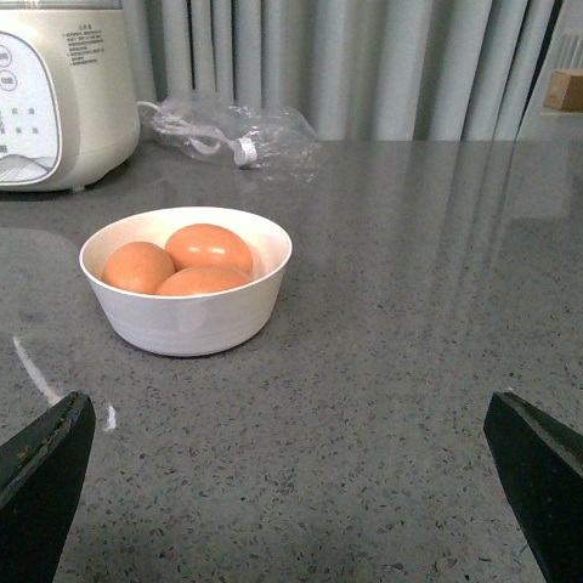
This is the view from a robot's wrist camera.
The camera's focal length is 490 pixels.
Planning a pinch grasp on the bowl: how wide is it? Roughly is fine. Say it as you would aloud.
Ten centimetres
Determine the distance from the top egg at (201, 243) to the bowl at (201, 324). Roughly is fine. Say it as you would aloud.
Seven centimetres
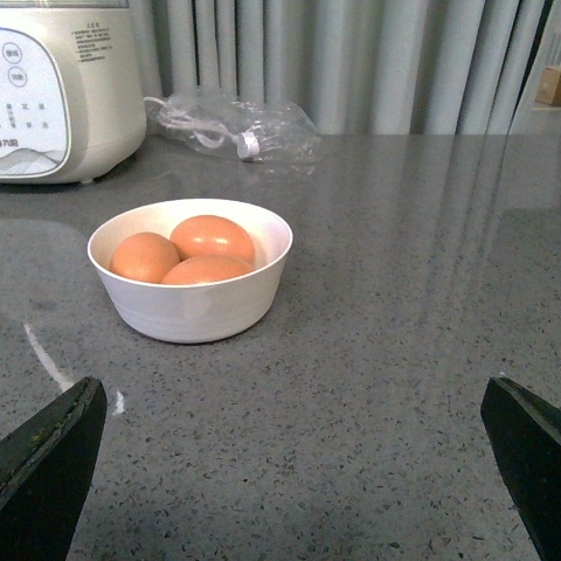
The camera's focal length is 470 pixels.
Determine the distance from the top egg at (206, 234) to the bowl at (214, 310). Roughly is fine. Say it as you would aloud.
Seven centimetres
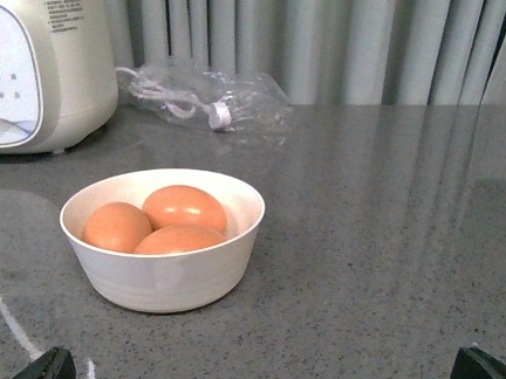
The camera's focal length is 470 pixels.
Determine the distance from the bowl at (177, 282) to the top egg at (177, 204). Roughly is fine. Say it as you would aloud.
Seven centimetres
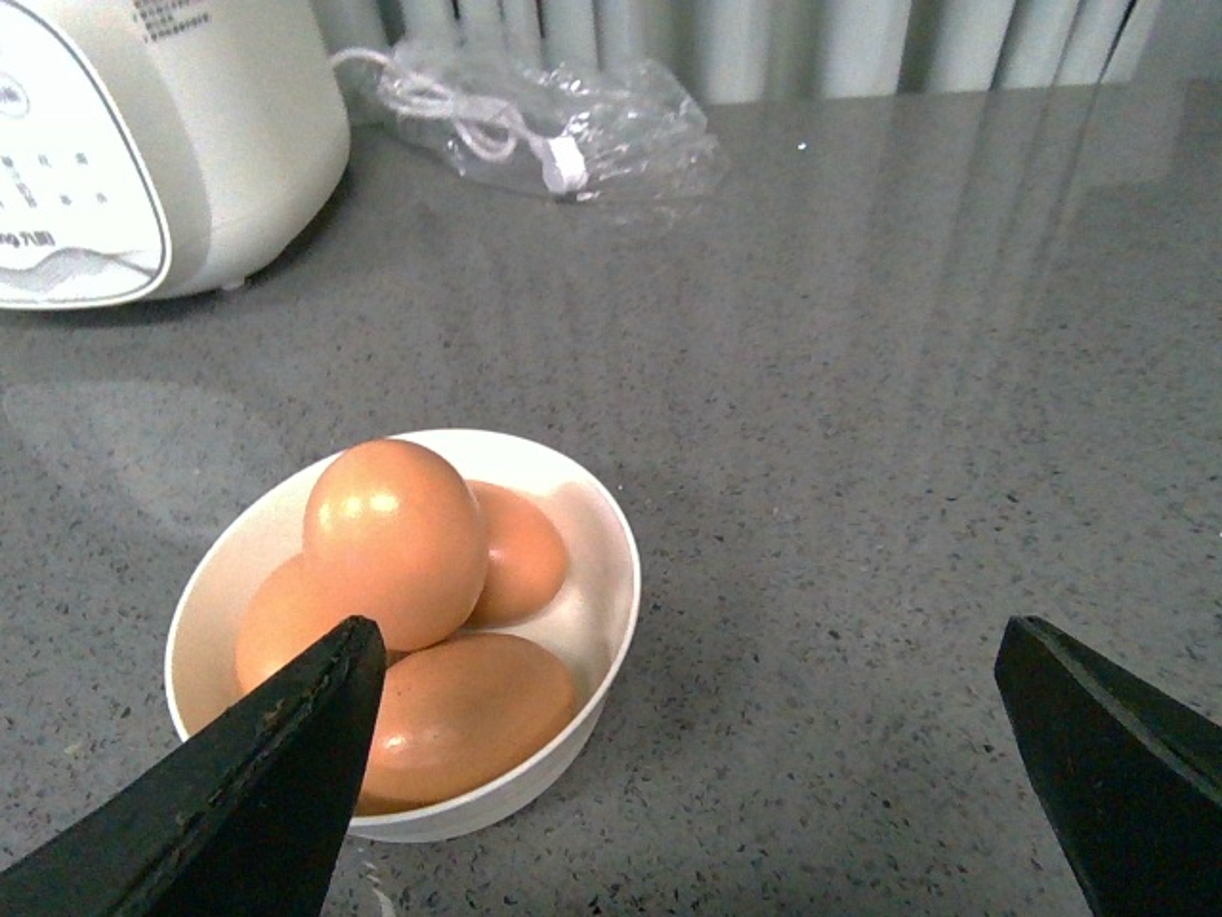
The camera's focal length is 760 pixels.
Determine the distance from the top egg at (396, 533) to the bowl at (587, 625). Roughly is fine. Say it as you would aloud.
Seven centimetres
